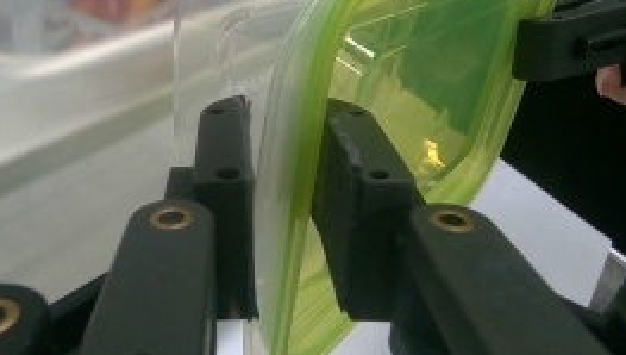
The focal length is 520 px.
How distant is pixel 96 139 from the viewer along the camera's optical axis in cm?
37.9

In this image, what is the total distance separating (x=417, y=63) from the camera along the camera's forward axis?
7.25 inches

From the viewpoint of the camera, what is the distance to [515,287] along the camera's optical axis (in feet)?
0.216

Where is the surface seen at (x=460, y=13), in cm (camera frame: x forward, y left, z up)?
(18.3, -5.0, 5.7)

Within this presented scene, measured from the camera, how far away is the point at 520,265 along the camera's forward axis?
7.0cm

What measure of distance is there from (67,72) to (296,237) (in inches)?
15.31

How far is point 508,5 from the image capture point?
0.192 metres

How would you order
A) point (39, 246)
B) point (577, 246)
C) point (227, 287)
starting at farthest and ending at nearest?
point (577, 246) > point (39, 246) > point (227, 287)

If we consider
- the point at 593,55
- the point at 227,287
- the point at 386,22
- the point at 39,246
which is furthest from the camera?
the point at 39,246

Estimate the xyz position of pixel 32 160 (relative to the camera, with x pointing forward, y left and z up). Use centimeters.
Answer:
(34.4, 19.9, 1.1)

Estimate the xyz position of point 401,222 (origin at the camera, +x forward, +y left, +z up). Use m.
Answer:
(0.083, -0.013, -0.007)

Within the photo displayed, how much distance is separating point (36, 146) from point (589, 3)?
343 mm

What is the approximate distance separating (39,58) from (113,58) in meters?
0.064

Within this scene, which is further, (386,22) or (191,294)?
(386,22)

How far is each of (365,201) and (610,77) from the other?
0.227 m

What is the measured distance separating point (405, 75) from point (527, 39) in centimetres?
5.1

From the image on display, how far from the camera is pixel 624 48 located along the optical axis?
0.652 feet

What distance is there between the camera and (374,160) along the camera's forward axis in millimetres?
87

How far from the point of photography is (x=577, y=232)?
0.562 metres

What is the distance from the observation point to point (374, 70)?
0.172 meters

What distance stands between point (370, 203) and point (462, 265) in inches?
0.71

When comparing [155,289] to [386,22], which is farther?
[386,22]

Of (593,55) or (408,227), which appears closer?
(408,227)
